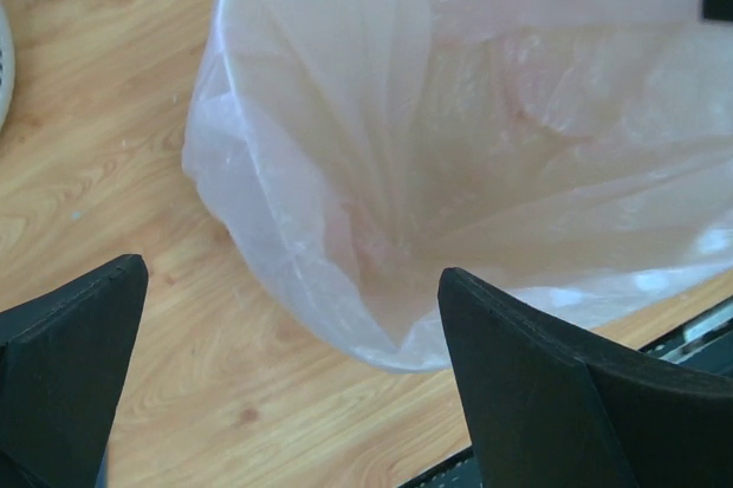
**How far to the side of the end effector does the trash bag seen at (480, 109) lie in inches? Count right as positive.**
5.1

